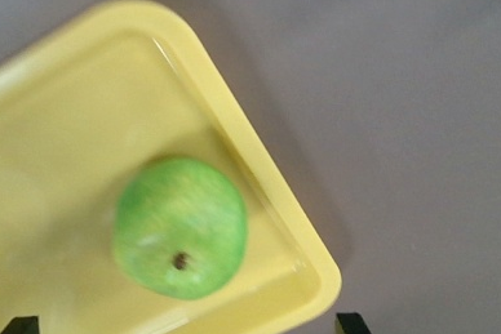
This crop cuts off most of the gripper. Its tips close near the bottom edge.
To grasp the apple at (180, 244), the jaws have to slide left.
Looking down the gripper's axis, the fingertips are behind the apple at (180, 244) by 11 centimetres.
